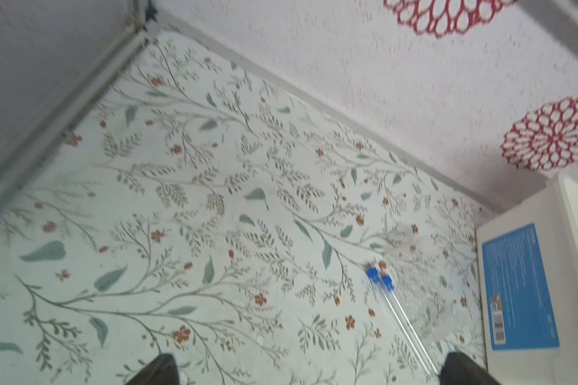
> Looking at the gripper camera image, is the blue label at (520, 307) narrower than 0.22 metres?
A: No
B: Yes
B: Yes
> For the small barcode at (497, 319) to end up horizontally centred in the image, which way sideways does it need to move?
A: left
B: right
A: left
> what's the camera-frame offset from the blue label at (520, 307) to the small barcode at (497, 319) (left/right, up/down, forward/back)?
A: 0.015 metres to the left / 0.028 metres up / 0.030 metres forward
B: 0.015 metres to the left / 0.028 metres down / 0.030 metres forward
B: 0.015 metres to the left / 0.028 metres down / 0.030 metres forward
